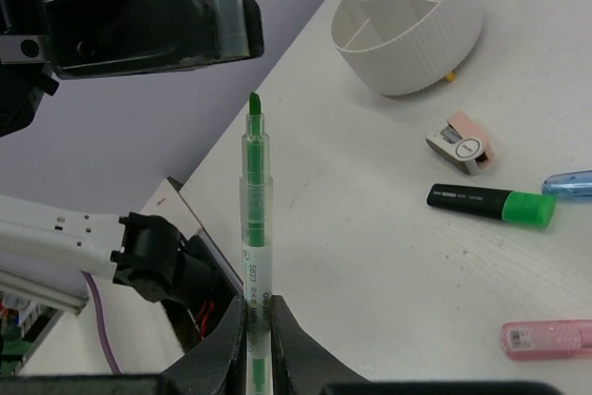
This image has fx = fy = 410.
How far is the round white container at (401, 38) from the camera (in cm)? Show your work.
Real span ≈ 14.8 cm
Edge pixels: (334, 42), (476, 42)
Apparent span = 476 - 334 = 142 px
Distance = focal length · real span / apparent span = 410 · 14.8 / 142 = 42.7 cm
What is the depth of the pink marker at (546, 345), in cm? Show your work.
Real span ≈ 2.6 cm
Edge pixels: (546, 322), (547, 359)
Apparent span = √((547 - 546)² + (359 - 322)²) = 37 px
Distance = focal length · real span / apparent span = 410 · 2.6 / 37 = 28.8 cm
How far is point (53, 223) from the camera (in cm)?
43.4
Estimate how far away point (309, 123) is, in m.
0.585
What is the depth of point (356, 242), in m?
0.449
